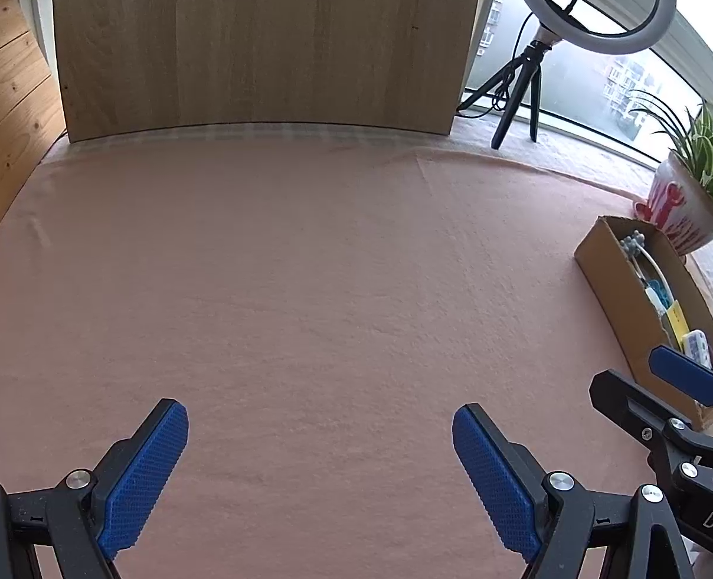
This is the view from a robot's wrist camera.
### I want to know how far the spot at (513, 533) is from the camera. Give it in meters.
0.064 meters.

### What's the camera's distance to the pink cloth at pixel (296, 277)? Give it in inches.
11.3 inches.

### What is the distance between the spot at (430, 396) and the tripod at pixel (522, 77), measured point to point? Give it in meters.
0.494 meters.

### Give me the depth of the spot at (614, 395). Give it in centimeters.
11.5 centimeters.

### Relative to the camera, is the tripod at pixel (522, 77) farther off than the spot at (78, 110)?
Yes.

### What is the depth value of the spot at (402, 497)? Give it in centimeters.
20.2 centimeters.

